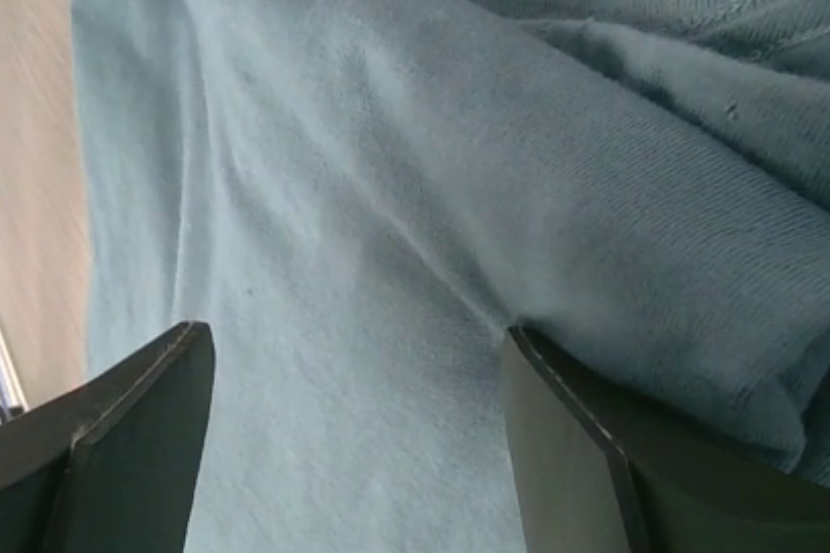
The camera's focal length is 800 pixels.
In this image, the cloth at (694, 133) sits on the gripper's right.
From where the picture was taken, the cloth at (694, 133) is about 10.8 centimeters away.
